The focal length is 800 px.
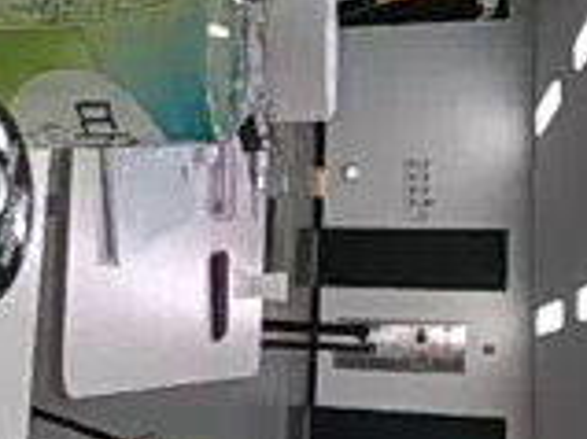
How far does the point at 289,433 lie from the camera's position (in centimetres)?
931.1

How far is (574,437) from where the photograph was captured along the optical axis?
25.165 ft

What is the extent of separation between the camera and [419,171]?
9.950 m

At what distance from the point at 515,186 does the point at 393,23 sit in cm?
247.2

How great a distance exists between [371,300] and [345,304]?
306 millimetres

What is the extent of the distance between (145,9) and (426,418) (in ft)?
31.714

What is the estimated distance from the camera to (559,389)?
8.370 meters

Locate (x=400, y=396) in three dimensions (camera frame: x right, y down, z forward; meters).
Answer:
(1.204, 2.070, 9.562)

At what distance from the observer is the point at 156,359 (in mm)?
1065

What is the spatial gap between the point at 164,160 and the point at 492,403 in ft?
29.307

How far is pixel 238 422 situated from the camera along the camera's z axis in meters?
6.625

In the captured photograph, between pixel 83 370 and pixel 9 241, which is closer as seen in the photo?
pixel 9 241

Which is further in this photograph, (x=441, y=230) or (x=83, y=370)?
(x=441, y=230)

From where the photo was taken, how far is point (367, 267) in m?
9.871

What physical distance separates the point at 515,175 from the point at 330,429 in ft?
11.995

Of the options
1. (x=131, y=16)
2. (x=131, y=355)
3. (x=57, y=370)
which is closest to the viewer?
(x=131, y=16)

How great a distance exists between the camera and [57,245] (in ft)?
2.545

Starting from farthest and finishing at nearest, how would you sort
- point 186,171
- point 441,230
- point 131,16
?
point 441,230 > point 186,171 > point 131,16

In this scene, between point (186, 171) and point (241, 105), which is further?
point (186, 171)

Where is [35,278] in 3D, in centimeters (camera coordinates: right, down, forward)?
(-15.4, 3.5, 46.0)

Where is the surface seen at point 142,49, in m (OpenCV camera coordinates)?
(-0.045, -0.050, 0.236)

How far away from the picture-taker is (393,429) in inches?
374.43

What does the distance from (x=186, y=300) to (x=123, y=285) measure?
11.80 inches
